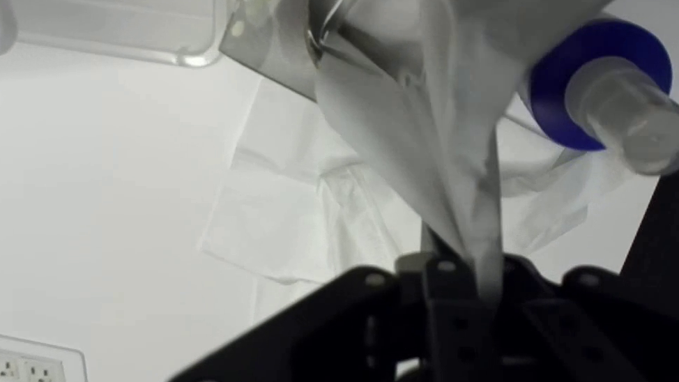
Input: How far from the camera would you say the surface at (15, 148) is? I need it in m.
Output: Looks like 0.412 metres.
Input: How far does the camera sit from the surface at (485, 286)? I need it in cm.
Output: 11.9 centimetres, roughly.
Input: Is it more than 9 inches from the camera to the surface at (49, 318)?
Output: Yes
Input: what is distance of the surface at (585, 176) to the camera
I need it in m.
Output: It's roughly 0.352 metres from the lens.
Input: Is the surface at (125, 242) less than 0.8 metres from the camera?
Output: Yes
